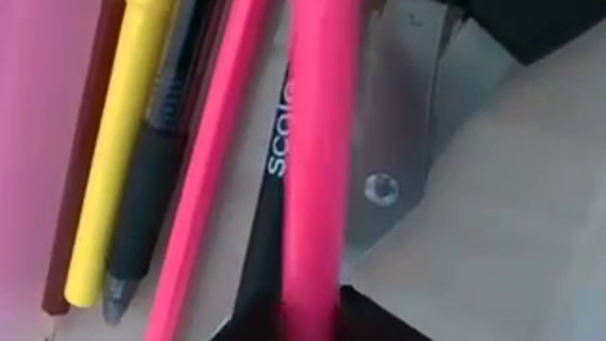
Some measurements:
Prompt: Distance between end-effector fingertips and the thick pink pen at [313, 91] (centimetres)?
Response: 4.0 centimetres

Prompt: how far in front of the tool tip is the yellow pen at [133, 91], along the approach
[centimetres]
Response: 3.5 centimetres

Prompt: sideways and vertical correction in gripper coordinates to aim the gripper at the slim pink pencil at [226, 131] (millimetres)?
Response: left by 15 millimetres; up by 26 millimetres

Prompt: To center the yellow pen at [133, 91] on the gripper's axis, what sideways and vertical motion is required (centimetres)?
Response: left by 3.4 centimetres; up by 3.3 centimetres

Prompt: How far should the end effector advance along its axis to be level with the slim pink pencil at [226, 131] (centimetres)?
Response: 2.9 centimetres

